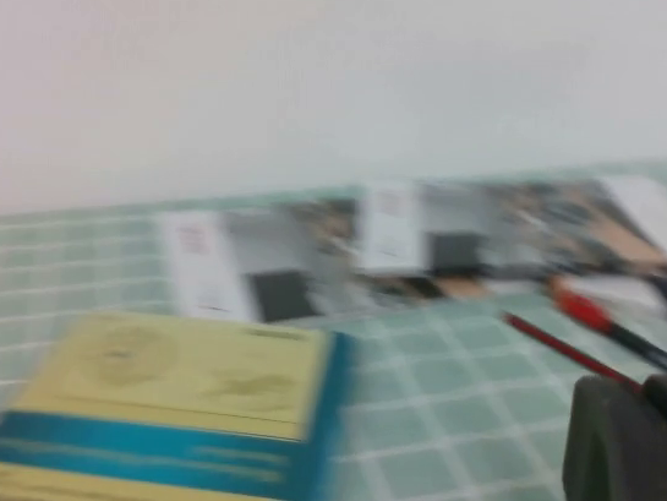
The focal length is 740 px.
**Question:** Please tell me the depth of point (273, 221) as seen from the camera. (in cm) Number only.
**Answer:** 76.7

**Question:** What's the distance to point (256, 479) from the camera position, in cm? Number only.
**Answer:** 39.8

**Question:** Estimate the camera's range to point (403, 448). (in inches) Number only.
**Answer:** 18.0

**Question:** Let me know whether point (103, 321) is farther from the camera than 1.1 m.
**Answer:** No.

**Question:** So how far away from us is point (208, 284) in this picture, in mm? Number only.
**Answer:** 644

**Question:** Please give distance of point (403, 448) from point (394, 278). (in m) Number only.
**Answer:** 0.218

